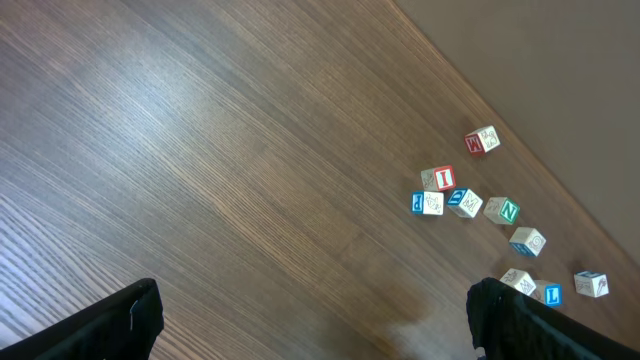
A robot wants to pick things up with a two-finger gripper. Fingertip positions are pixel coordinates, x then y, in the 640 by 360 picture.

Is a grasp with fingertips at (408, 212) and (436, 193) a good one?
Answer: No

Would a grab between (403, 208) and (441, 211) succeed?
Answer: Yes

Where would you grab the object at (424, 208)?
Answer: [[411, 181], [437, 221]]

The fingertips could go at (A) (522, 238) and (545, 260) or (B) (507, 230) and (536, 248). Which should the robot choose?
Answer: B

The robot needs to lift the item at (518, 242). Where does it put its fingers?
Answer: [[505, 232], [529, 260]]

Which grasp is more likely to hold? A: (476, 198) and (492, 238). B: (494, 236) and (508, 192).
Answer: B

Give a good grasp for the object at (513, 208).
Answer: [[490, 235], [502, 186]]

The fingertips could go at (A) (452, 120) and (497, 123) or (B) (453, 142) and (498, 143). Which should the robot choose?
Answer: B

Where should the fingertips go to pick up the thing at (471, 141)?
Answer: [[467, 121], [485, 161]]

